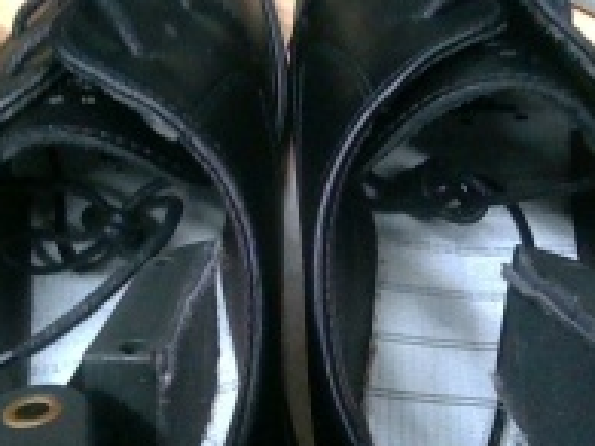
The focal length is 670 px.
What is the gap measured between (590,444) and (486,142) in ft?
0.45

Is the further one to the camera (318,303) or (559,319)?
(318,303)

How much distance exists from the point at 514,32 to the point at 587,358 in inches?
3.21

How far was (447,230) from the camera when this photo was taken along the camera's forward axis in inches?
7.96

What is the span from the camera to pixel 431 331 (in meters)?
0.19

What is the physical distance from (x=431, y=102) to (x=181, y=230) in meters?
0.09

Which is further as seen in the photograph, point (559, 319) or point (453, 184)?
point (453, 184)

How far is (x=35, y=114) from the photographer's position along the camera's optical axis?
0.13 m

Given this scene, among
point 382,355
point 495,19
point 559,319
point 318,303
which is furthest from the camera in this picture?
point 382,355

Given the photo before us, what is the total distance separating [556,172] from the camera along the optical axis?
198mm

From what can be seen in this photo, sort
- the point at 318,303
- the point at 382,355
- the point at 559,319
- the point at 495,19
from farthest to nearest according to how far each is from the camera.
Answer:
the point at 382,355, the point at 495,19, the point at 318,303, the point at 559,319

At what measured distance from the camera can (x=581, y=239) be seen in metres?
0.19

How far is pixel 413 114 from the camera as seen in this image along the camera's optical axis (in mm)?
137

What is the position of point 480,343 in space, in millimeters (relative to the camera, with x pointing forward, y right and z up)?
(187, 52, -34)

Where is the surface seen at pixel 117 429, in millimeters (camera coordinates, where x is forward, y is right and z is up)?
(72, -20, -23)

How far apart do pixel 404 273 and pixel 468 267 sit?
0.02 metres

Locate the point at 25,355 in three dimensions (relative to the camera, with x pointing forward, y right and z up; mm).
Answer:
(181, -75, -37)

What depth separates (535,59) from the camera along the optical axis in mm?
134

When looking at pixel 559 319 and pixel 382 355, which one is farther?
pixel 382 355

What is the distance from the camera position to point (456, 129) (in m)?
0.20

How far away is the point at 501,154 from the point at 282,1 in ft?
0.41

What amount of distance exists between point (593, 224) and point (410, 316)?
2.22 inches

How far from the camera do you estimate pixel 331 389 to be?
0.340 ft
